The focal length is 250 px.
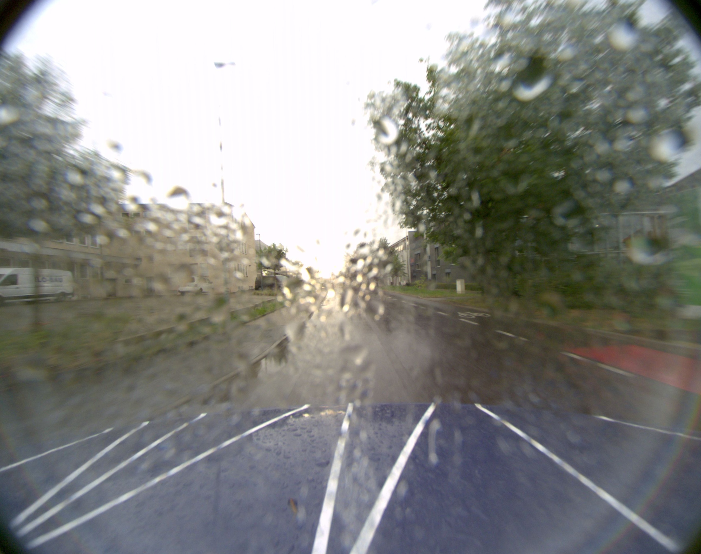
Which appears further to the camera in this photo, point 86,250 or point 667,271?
point 86,250

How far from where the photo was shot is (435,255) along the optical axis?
33377mm

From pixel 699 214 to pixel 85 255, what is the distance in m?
36.8

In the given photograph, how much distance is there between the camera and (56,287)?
18.7 m

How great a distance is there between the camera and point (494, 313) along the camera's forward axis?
29.4 ft

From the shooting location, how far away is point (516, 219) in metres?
10.2

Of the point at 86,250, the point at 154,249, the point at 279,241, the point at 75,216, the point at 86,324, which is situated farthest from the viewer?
the point at 154,249

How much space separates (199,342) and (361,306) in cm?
998

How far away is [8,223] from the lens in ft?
14.2

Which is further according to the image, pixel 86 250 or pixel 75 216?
pixel 86 250

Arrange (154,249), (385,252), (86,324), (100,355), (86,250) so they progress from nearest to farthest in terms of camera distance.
(100,355), (86,324), (86,250), (154,249), (385,252)

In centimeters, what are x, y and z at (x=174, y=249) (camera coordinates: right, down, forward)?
(-2197, -377, 3039)

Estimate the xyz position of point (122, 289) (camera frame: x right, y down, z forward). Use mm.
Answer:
(-27457, 1151, 29412)

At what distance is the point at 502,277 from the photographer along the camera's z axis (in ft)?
38.7

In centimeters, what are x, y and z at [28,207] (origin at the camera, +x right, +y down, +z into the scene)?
(-589, -131, 448)

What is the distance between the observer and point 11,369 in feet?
12.5

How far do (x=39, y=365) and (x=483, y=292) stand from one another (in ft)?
48.1

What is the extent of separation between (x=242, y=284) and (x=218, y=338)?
30049 millimetres

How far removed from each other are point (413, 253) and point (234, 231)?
2763 centimetres

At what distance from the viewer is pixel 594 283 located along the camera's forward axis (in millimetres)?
7370

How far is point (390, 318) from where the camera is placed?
10.0 metres

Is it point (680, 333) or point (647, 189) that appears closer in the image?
point (680, 333)

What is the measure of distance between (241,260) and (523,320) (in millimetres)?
34634
